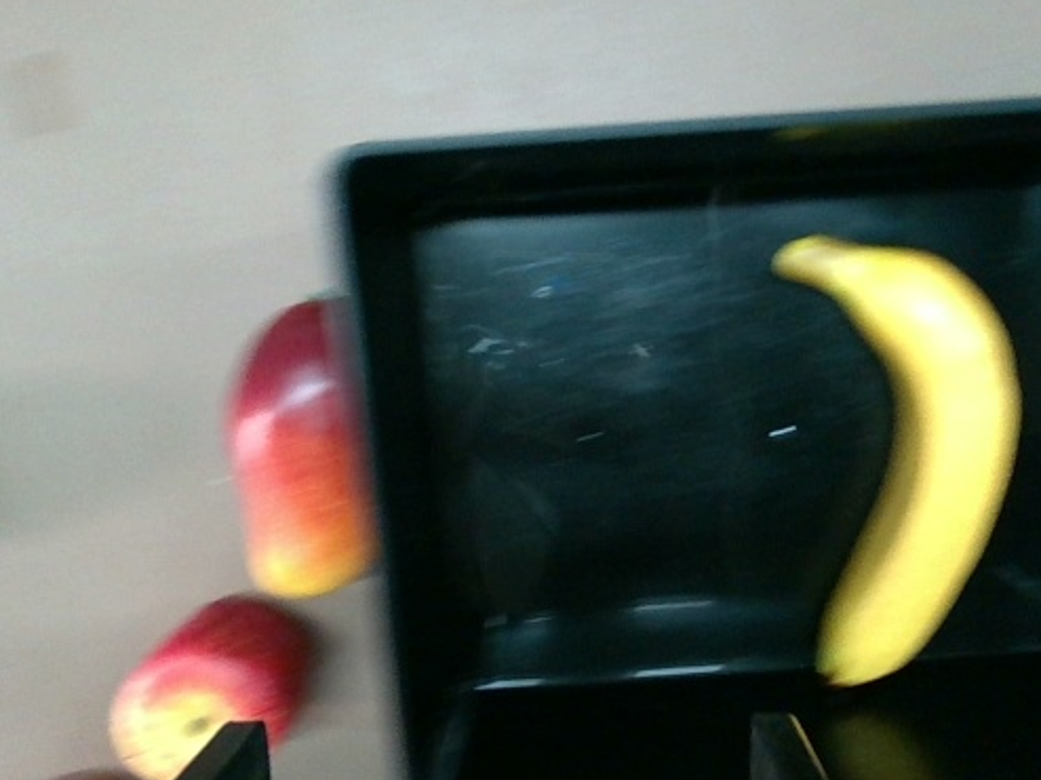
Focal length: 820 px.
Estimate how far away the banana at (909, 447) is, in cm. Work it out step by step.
True size ≈ 16.0 cm
Edges: (886, 247), (931, 634)
Size in pixels = √((931 − 886)² + (634 − 247)²) = 390 px
Distance = focal length × true size / size in pixels = 820 × 16.0 / 390 = 33.6 cm
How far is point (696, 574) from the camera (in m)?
0.366
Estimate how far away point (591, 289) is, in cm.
34.1
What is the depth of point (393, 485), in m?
0.282
